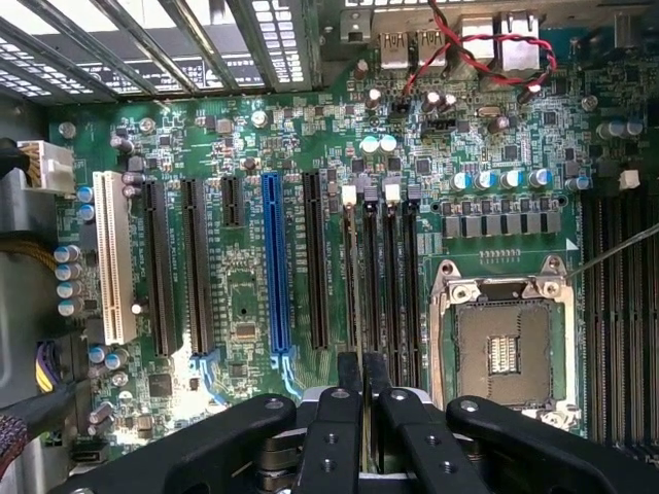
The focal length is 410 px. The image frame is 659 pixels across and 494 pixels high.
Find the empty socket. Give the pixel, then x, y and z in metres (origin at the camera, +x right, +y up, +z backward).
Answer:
[505,345], at (0.094, -0.050, -0.214)

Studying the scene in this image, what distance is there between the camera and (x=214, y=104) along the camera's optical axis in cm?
21.1

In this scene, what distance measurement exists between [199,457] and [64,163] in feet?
0.611

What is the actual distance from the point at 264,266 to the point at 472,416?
14.1 centimetres

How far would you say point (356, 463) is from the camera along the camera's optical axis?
7.7cm

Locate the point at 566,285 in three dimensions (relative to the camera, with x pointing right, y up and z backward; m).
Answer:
(0.126, -0.018, -0.212)

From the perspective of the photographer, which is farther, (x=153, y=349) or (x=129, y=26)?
(x=153, y=349)

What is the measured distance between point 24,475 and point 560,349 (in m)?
0.285

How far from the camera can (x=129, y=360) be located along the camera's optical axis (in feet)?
0.714

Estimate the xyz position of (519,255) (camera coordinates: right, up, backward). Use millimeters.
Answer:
(101, -2, -213)

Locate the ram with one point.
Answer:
(366, 407)

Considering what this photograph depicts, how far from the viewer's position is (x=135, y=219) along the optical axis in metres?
0.214

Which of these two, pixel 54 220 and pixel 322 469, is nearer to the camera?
pixel 322 469

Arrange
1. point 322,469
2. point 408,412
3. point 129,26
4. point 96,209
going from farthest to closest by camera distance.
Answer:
1. point 96,209
2. point 129,26
3. point 408,412
4. point 322,469

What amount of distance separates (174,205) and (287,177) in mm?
62

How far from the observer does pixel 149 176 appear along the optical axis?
0.700 feet

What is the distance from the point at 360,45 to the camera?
200mm

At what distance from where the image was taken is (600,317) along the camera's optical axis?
0.691 feet

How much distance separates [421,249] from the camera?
21.4 centimetres
